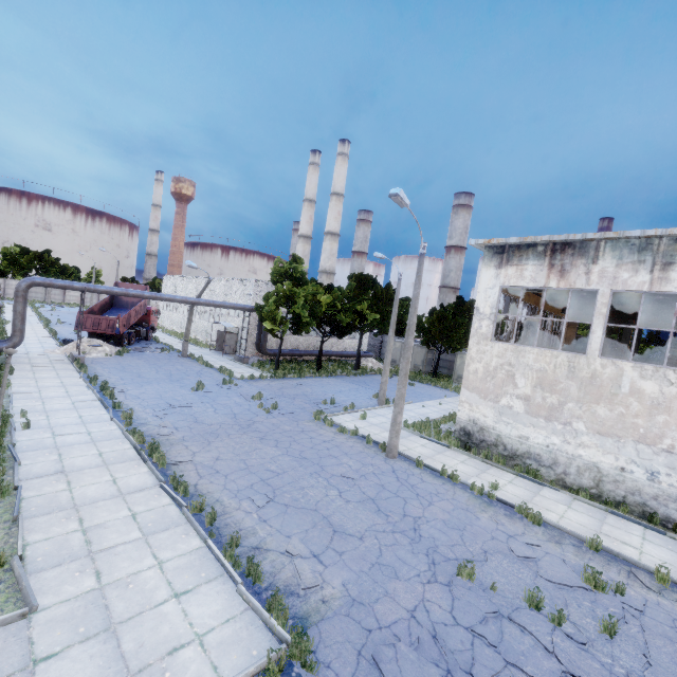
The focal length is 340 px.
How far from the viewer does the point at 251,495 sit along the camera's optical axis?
10.0 m

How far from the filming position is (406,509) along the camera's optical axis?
10.4 m

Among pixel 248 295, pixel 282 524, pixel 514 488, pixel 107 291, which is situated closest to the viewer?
pixel 282 524

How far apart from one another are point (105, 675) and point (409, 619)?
5.07 m

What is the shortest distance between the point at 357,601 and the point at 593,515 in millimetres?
9805

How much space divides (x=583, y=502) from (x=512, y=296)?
10.8 meters

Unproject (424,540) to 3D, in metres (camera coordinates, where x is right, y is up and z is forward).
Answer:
(2.31, -5.40, 9.06)

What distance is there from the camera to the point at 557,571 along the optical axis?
848cm

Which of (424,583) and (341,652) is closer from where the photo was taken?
(341,652)

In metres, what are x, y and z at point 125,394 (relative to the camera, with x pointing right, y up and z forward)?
(-11.16, -2.91, 17.72)

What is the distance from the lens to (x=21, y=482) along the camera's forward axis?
909cm

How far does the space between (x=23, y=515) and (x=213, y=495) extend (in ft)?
13.7

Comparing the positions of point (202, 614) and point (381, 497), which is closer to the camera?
point (202, 614)

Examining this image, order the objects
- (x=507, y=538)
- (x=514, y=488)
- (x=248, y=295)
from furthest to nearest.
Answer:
(x=248, y=295) > (x=514, y=488) > (x=507, y=538)

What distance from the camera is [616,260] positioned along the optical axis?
12.8 m

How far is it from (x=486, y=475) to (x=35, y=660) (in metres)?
13.7

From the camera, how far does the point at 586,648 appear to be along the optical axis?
21.2 ft

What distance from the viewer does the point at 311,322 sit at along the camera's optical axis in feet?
93.4

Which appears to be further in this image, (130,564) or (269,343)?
(269,343)

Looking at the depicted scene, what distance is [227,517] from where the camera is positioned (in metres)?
8.84

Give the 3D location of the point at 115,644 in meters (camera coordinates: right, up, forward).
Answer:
(-3.52, -4.84, 5.35)

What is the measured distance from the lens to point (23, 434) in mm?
11820

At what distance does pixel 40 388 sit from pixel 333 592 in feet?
58.4
